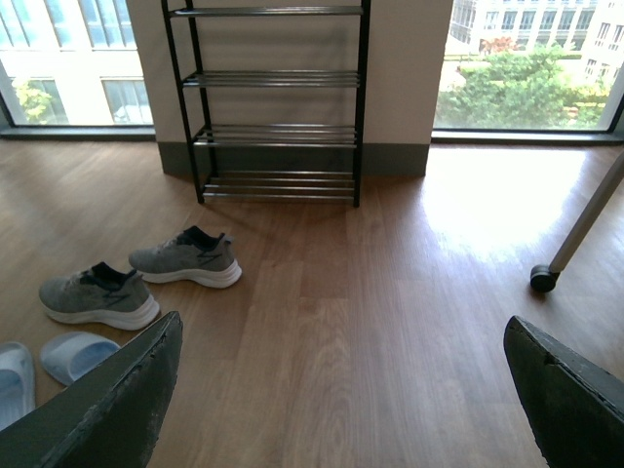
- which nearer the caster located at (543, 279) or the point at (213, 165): the caster located at (543, 279)
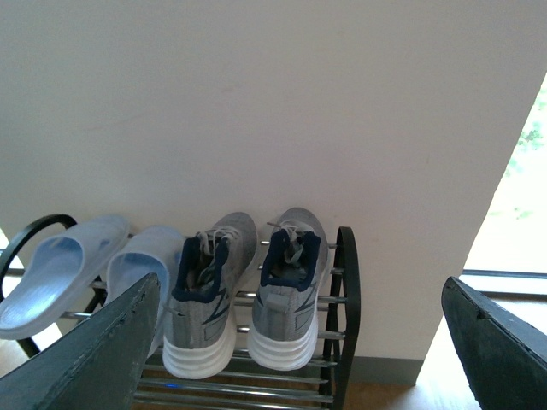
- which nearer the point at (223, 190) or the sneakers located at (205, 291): the sneakers located at (205, 291)
